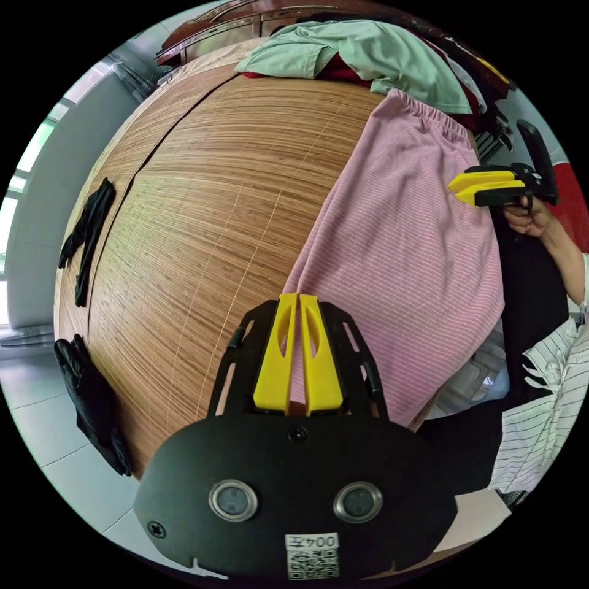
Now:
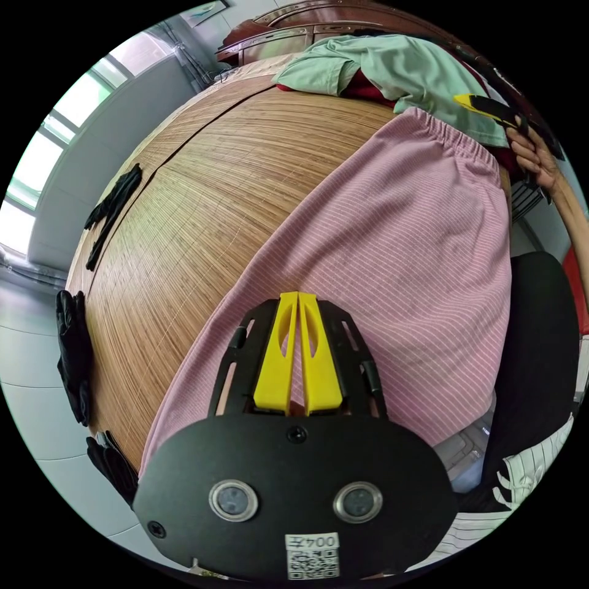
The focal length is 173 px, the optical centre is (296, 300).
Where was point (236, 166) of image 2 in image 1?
[243, 151]
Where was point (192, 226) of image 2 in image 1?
[214, 215]
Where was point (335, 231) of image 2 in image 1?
[376, 199]
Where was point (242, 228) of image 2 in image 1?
[280, 206]
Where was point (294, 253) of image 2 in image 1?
[350, 219]
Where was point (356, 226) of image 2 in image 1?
[388, 194]
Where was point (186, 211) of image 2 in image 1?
[198, 203]
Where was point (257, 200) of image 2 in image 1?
[286, 179]
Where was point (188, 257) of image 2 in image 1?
[223, 246]
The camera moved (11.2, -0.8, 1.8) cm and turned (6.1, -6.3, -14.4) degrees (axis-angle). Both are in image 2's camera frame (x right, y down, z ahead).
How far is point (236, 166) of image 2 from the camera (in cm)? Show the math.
Match in image 1: (243, 151)
Lens distortion: too large to triangulate
Estimated depth ≈ 26.0 cm
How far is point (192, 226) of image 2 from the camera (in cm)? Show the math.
Match in image 1: (214, 215)
Lens distortion: too large to triangulate
Estimated depth ≈ 25.6 cm
